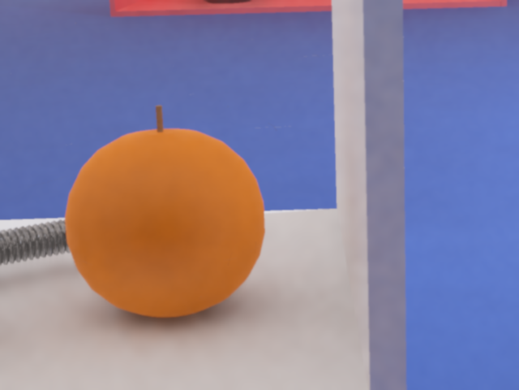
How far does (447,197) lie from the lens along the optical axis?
0.664m

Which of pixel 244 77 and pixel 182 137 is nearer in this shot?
pixel 182 137

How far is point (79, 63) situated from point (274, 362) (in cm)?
88.3

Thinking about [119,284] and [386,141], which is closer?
[386,141]

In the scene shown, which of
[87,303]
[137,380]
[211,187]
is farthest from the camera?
[87,303]

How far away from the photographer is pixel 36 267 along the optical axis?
53.1 cm

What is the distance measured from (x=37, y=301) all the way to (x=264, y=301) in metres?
0.095

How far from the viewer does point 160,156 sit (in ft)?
1.425

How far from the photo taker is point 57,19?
67.02 inches

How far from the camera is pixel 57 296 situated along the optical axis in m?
0.492

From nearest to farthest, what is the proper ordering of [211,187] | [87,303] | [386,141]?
[386,141]
[211,187]
[87,303]

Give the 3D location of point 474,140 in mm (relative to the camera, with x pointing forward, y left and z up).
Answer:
(805, -148, 37)

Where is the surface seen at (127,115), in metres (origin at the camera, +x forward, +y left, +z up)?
(0.948, 0.107, 0.064)

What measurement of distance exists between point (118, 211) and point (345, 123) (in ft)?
0.365

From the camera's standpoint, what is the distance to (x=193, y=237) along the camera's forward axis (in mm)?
426

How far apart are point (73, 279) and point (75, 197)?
78 mm

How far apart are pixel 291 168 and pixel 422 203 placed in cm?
11.9

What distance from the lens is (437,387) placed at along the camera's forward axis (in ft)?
1.367

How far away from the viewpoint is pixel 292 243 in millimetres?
551

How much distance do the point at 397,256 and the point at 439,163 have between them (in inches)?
15.15

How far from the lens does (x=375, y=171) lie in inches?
14.22

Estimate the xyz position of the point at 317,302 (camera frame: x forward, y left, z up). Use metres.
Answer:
(0.472, -0.023, -0.043)

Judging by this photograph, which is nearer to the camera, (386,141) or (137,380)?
(386,141)
